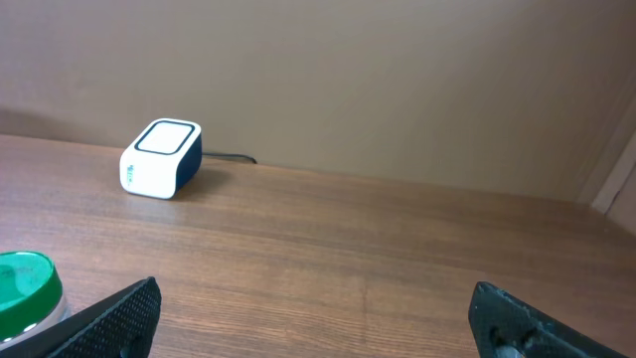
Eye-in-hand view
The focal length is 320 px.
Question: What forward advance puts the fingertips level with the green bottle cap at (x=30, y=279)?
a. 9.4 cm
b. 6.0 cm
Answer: a

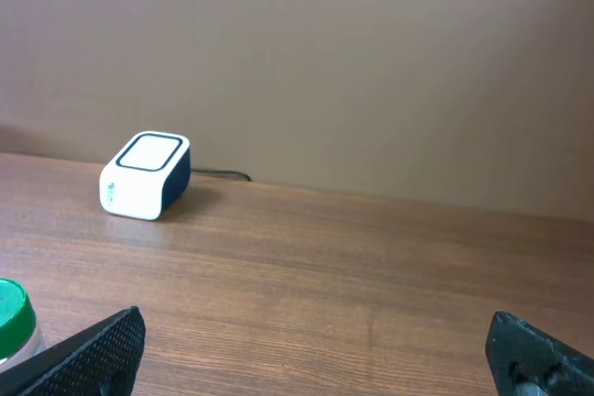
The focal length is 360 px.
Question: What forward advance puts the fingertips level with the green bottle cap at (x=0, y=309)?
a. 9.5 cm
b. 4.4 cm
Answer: a

